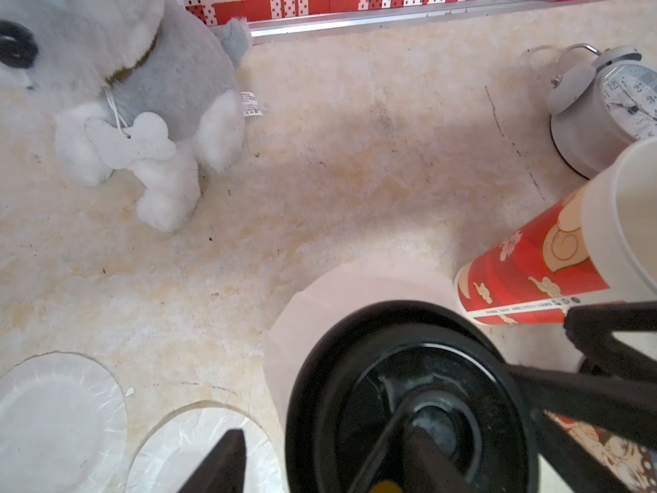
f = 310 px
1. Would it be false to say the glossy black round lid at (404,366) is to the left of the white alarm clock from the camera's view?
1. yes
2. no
2
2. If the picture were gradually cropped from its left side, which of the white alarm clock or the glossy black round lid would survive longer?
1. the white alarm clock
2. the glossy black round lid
1
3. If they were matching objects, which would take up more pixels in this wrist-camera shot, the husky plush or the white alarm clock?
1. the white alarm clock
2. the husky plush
2
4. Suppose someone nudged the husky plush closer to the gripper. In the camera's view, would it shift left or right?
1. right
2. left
1
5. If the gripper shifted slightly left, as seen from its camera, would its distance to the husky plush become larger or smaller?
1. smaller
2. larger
1
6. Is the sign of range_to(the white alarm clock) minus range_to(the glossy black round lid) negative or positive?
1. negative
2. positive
2
